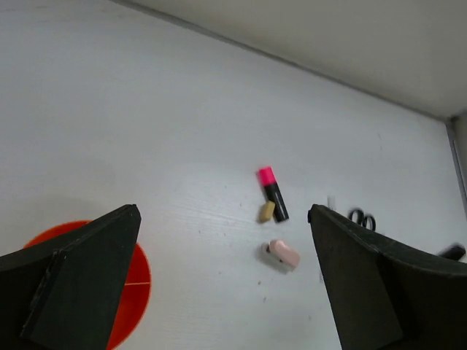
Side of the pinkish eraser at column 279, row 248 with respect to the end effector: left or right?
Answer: Right
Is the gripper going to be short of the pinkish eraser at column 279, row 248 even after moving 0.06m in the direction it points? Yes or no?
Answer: Yes
